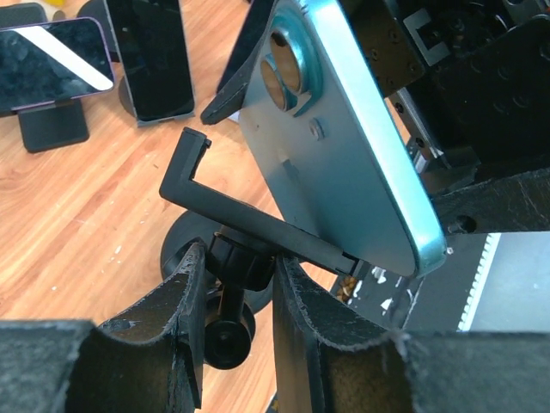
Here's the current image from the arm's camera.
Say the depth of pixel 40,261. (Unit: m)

That's 0.356 m.

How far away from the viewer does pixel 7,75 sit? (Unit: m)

0.328 m from the camera.

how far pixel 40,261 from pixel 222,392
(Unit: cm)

I get 22.2 cm.

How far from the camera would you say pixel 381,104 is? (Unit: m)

Looks like 0.078 m.

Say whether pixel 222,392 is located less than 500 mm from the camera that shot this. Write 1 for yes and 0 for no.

1

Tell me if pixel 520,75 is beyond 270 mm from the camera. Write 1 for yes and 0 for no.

0

